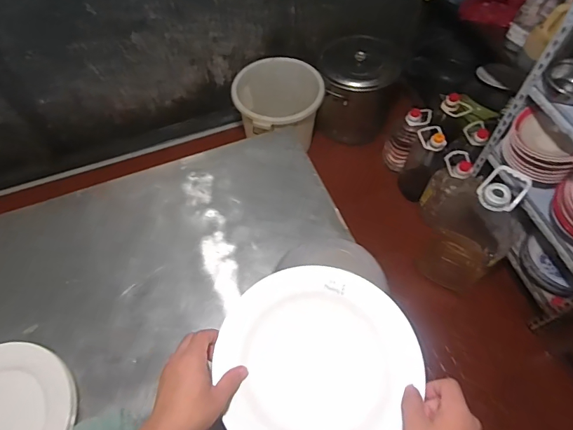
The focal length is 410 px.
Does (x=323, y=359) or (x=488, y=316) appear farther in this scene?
(x=488, y=316)

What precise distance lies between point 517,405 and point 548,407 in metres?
0.106

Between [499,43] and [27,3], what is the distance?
1.924 metres

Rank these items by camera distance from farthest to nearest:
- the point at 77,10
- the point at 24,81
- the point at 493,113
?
the point at 493,113, the point at 24,81, the point at 77,10

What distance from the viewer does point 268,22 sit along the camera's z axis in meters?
1.803

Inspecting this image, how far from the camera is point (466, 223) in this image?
157.0 centimetres

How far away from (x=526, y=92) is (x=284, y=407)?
124.8cm

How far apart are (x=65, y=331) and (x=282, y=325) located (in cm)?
46.4

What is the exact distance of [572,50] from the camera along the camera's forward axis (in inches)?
45.88

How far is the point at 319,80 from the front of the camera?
69.28 inches

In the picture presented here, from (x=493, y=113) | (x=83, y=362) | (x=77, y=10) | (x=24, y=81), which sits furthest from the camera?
(x=493, y=113)

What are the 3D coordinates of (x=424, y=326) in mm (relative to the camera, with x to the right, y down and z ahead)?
(587, 479, 1797)

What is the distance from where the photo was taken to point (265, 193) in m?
0.921

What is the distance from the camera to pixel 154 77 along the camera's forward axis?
1.810 meters

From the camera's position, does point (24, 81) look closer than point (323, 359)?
No

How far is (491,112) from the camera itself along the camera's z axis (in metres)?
1.987

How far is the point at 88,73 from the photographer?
1.674 meters

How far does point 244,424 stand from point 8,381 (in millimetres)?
466

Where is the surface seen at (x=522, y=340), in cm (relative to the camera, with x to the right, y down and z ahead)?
(88.7, 47.7, 159.9)

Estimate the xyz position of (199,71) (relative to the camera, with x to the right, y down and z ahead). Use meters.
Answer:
(-0.408, -0.665, 1.874)

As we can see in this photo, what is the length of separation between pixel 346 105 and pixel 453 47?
612mm

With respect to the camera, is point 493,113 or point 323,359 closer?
point 323,359

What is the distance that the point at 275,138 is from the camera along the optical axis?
3.223 feet
